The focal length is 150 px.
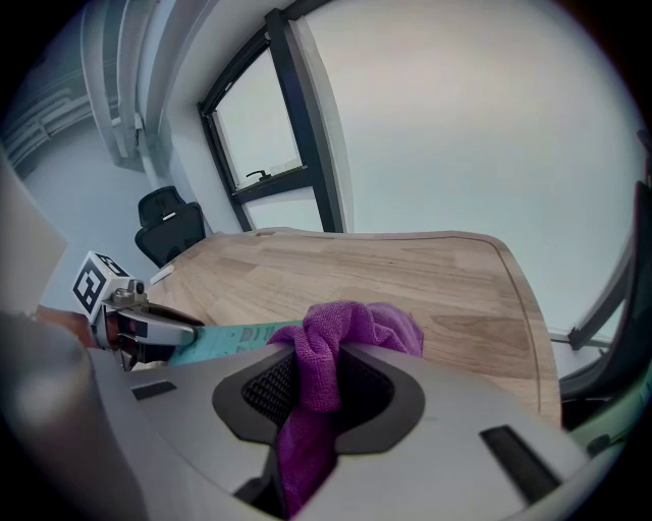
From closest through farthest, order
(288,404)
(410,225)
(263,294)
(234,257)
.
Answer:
(288,404)
(263,294)
(234,257)
(410,225)

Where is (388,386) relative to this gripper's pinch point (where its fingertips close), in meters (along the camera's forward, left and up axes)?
(-0.052, -0.035, 0.000)

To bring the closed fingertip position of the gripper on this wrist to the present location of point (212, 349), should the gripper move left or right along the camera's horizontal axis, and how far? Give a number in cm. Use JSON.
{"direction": "left", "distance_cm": 12.2}

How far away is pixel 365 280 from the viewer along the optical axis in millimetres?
230

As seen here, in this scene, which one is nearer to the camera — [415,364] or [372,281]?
[415,364]

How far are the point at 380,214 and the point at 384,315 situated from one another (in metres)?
0.671

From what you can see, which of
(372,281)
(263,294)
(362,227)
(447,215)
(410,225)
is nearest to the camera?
(372,281)

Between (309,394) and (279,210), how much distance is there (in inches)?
41.58

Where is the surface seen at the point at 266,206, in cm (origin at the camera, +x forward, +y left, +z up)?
(103.2, 42.8, 43.4)

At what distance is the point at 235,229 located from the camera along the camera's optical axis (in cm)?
125.0

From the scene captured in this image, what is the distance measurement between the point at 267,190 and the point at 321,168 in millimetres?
493

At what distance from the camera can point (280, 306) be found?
0.226 m

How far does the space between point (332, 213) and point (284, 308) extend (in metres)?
0.592

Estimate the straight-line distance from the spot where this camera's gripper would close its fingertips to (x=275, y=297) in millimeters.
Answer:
159

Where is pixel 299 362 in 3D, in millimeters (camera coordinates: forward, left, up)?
(83, 16, -59)

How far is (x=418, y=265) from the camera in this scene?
229mm

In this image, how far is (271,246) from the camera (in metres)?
0.429

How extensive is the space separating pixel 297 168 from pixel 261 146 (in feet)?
1.179

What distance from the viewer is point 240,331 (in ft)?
0.506

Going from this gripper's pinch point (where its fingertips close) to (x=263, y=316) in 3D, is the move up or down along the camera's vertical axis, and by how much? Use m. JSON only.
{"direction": "down", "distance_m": 0.024}

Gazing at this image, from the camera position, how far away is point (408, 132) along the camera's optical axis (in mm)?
418

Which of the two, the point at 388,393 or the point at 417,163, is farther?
the point at 417,163

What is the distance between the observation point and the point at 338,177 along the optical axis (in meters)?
0.688

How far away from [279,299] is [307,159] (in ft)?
2.074

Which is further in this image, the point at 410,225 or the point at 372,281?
the point at 410,225

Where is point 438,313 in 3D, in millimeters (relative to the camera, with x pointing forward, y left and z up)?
(153, -133, -57)

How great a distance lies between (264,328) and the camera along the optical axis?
6.04 inches
